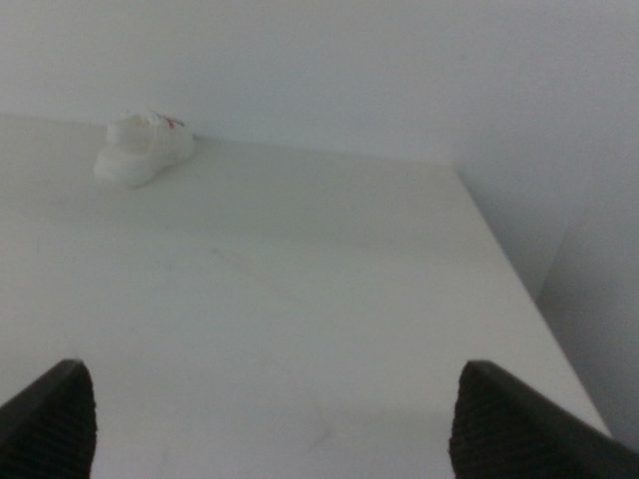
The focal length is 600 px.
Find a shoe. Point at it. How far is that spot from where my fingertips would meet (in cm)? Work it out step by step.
Where the fingertips would meet: pixel (274, 404), depth ≈ 11.9 cm
Shoe: pixel (149, 139), depth ≈ 52.7 cm
Forward = object depth − fingertip depth = 52.7 − 11.9 = 40.8 cm
Right of the fingertips ≈ -8.4 cm
Down from the fingertips ≈ -12.3 cm
Straight-line distance = √(forward² + right² + down²) = √(40.8² + (-8.4)² + (-12.3)²) = 43.4 cm
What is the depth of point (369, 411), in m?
0.316
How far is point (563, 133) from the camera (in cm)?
61.3
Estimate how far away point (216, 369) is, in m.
0.337
